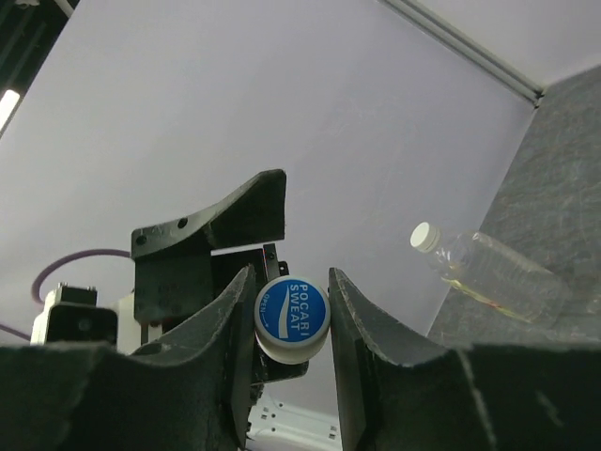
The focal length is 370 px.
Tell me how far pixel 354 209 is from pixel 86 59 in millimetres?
620

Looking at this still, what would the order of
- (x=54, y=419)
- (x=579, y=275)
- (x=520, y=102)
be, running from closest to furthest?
(x=54, y=419)
(x=579, y=275)
(x=520, y=102)

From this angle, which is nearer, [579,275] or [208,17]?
[579,275]

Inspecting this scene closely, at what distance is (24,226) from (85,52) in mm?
361

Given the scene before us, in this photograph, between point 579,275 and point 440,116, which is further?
point 440,116

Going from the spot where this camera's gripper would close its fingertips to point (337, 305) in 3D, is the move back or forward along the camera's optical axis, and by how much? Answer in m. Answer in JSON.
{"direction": "back", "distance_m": 0.046}

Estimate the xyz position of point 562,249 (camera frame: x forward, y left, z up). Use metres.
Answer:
(0.565, -0.411, -0.036)

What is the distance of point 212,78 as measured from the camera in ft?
2.471

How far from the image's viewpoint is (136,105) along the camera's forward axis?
73.1cm

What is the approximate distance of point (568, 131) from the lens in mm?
676

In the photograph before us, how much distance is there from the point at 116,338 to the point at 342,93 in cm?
69.7

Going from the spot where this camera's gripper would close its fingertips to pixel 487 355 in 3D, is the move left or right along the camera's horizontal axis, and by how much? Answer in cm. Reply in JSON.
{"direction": "right", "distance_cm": 1.9}

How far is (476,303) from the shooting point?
68.2 cm

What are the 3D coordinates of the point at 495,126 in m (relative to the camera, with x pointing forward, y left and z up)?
(0.861, -0.465, 0.236)

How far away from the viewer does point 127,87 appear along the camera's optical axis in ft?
2.385

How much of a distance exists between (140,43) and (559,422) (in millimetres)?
865

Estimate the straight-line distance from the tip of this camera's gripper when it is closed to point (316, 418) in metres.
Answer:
0.458

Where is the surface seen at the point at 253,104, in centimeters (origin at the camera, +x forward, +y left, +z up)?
(76.8, 9.6, 25.5)

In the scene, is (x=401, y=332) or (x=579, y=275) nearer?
(x=401, y=332)

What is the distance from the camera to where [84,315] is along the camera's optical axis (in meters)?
0.237

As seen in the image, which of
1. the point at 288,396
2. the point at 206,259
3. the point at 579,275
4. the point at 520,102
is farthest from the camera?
the point at 520,102

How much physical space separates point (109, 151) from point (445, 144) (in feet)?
2.381

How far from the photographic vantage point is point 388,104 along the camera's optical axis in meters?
0.817

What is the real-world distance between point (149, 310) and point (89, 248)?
594 mm

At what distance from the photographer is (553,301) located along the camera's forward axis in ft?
1.739

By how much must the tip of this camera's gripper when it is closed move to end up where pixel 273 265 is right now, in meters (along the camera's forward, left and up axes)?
(0.104, 0.015, -0.006)

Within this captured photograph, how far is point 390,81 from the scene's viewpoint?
2.676 feet
